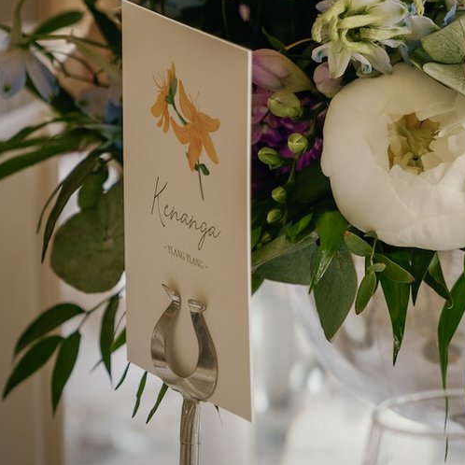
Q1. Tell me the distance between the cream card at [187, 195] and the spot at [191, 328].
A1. 54 millimetres

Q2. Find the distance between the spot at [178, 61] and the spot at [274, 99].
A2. 62 millimetres

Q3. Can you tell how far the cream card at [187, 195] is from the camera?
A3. 718 millimetres

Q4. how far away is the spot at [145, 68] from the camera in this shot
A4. 734 millimetres

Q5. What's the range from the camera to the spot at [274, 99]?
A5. 759 millimetres

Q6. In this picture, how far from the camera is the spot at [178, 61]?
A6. 710 millimetres

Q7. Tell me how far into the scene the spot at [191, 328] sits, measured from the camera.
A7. 728 millimetres

